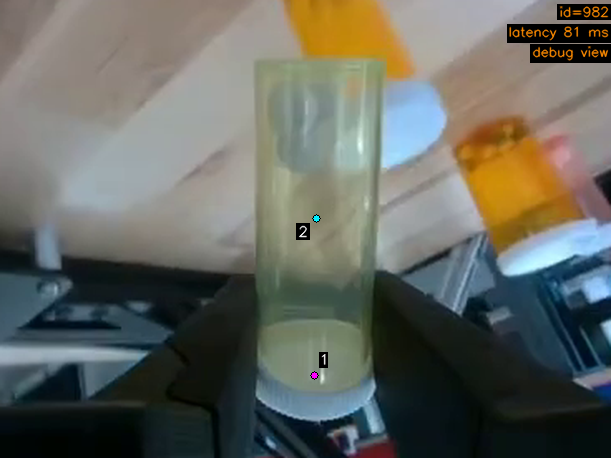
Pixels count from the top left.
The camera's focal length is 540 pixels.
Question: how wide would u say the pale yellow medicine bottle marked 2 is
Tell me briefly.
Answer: About 2.1 centimeters across.

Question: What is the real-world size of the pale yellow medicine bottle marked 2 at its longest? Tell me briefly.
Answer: Estimated 6.4 centimeters.

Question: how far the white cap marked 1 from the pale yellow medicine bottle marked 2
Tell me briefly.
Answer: Around 2.9 centimeters.

